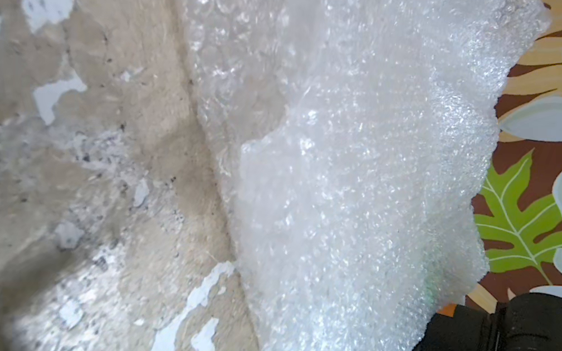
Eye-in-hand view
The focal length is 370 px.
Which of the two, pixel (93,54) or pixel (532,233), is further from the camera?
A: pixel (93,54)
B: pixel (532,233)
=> B
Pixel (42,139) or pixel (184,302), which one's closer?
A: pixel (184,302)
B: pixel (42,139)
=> B
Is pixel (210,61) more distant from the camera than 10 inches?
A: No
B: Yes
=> A
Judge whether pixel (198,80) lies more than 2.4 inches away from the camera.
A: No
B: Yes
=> B
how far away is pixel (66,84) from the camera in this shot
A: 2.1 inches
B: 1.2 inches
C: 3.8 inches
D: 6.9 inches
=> C
